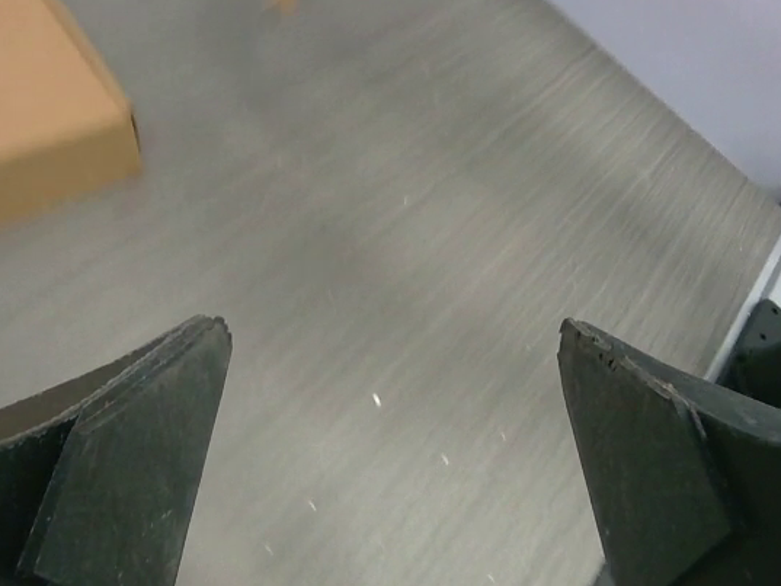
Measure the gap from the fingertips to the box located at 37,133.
12 inches.
